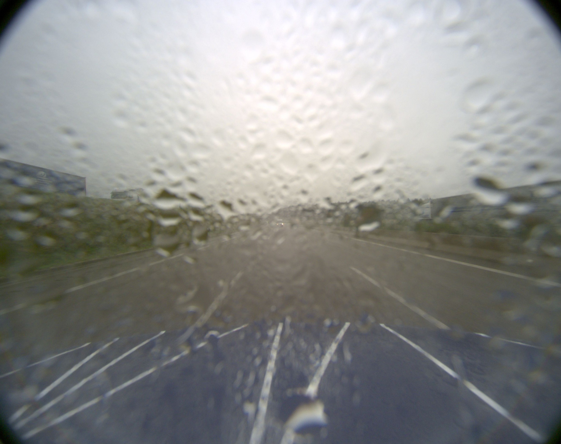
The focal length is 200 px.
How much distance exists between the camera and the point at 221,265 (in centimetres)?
785

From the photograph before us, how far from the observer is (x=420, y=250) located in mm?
9769

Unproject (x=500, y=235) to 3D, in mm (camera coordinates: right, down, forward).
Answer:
(7877, 414, 7105)

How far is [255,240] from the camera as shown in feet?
59.2

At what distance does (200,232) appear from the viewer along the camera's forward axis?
28036mm

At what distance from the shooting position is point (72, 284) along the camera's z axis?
5.83 m

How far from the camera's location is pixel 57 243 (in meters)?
10.4

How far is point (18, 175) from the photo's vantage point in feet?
54.1

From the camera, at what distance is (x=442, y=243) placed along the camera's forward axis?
28.8 ft

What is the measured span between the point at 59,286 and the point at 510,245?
13.7 metres

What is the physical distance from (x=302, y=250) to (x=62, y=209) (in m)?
16.4

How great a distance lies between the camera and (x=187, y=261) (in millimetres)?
8927

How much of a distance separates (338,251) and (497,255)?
563cm

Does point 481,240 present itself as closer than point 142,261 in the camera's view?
Yes

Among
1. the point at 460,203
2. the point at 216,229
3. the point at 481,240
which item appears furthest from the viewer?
the point at 216,229

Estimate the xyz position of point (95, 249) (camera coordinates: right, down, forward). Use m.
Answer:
(-11.44, 1.53, 12.12)

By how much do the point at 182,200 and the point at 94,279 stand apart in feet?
138

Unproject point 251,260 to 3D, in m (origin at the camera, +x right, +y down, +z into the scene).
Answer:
(-1.34, 1.60, 8.67)

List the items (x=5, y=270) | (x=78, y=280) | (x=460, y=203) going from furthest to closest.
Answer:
(x=460, y=203)
(x=5, y=270)
(x=78, y=280)

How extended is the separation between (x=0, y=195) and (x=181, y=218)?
1645cm

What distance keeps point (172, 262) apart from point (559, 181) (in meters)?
23.9

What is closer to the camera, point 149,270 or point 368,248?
point 149,270

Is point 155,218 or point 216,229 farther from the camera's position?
point 216,229
